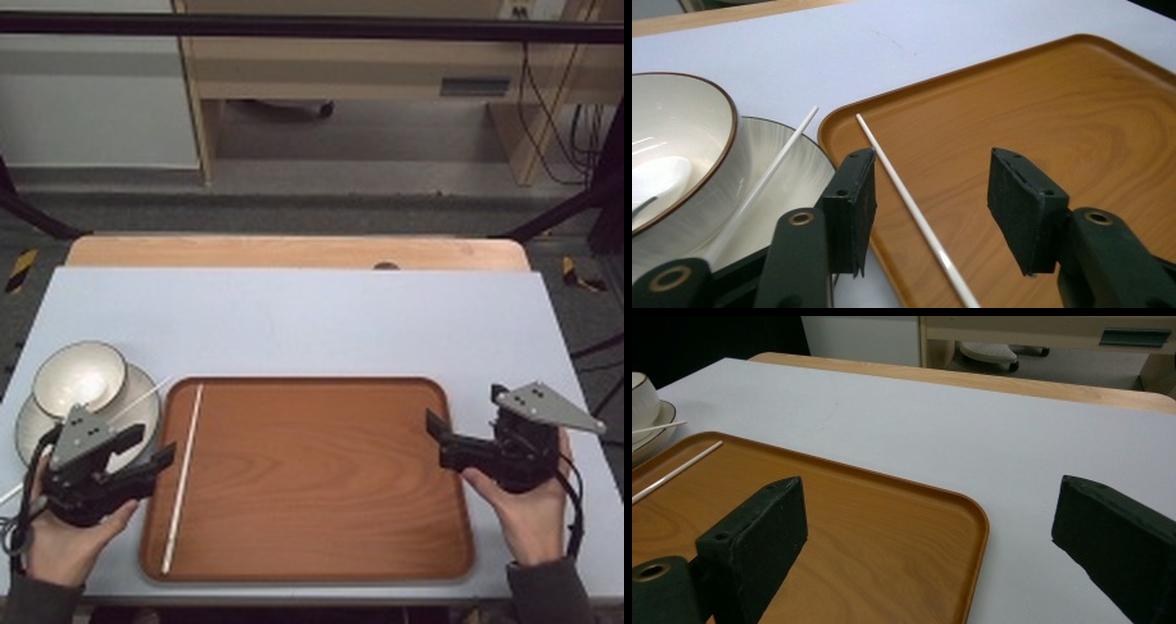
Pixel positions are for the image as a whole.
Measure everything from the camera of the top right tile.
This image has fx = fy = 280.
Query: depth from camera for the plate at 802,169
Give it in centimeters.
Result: 19.4 cm
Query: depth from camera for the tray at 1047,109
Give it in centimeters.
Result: 27.0 cm
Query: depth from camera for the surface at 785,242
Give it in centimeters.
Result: 6.0 cm
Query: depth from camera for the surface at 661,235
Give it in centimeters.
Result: 11.0 cm
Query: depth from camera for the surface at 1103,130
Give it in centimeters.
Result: 25.6 cm
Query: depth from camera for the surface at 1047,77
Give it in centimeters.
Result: 30.6 cm
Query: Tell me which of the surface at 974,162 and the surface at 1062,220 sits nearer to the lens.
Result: the surface at 1062,220
